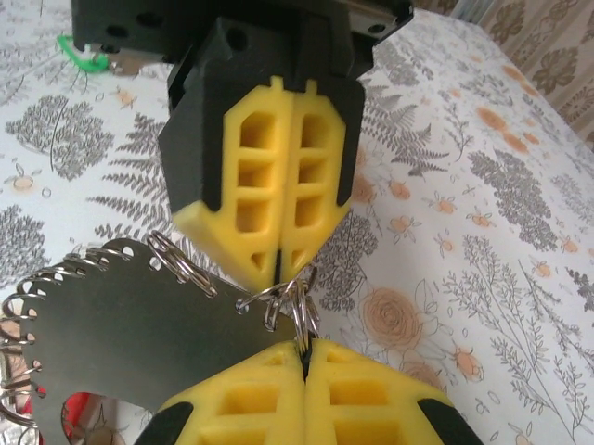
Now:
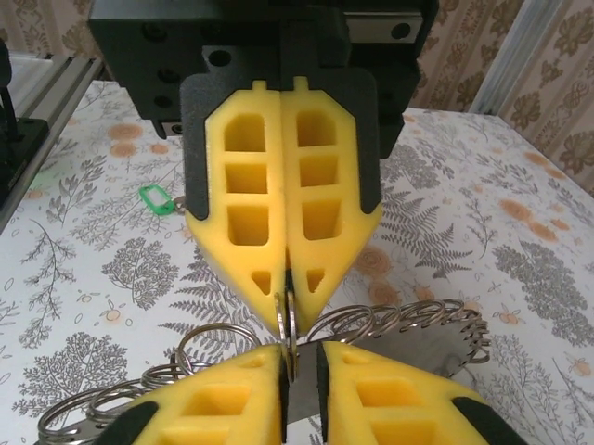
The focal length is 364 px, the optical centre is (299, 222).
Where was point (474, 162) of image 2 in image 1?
[454, 67]
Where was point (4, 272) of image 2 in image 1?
out of view
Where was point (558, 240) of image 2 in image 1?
[529, 153]
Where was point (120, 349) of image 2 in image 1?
[34, 222]
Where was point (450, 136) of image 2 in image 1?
[431, 37]
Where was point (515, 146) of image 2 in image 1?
[494, 57]
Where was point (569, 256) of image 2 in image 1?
[538, 168]
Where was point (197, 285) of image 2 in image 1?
[138, 157]
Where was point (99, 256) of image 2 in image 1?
[2, 112]
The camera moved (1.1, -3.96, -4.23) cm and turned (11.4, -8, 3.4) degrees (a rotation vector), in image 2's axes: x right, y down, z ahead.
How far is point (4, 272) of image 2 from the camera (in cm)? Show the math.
Match in image 1: out of view, so can't triangulate
Estimated depth ≈ 27.4 cm
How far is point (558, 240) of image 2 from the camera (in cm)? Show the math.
Match in image 1: (529, 153)
Lens distortion: small
Corrected for the turn = (529, 153) rotated by (-11.4, 8, -3.4) degrees = (598, 207)
Disparity in x = 598 - 558 = 40 px
Pixels from centre = 598 - 299 = 299 px
Depth = (focal length · move right - pixels from centre · move ahead) / disparity = (364 · 1.1 - 299 · (-4.23)) / 40 = (400.4 - (-1264.77)) / 40 = 1665.17 / 40 = 41.6 cm
